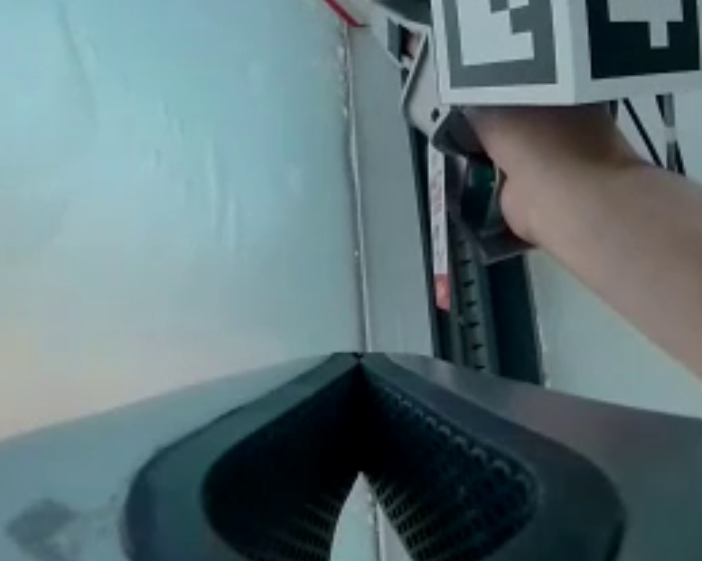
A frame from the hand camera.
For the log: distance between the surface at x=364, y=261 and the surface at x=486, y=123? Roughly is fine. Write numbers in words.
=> Seventeen centimetres
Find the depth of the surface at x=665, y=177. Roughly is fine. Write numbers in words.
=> Thirteen centimetres
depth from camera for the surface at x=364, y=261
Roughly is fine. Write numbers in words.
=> Thirty-two centimetres
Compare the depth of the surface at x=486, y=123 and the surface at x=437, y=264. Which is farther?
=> The surface at x=437, y=264
